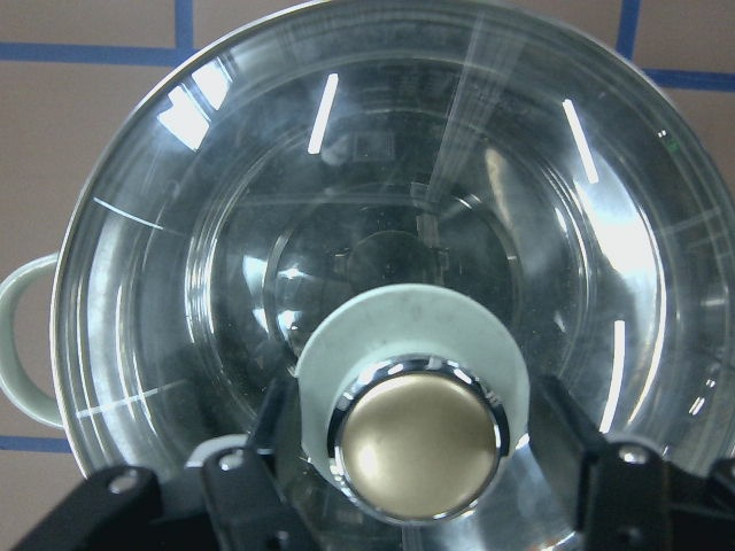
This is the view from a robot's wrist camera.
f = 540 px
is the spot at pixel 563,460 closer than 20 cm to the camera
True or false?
true
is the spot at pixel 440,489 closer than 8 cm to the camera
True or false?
false
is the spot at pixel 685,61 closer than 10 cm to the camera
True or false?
false
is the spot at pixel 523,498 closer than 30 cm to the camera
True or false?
true
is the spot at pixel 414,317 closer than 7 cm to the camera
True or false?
false
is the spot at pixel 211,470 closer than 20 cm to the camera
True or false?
true
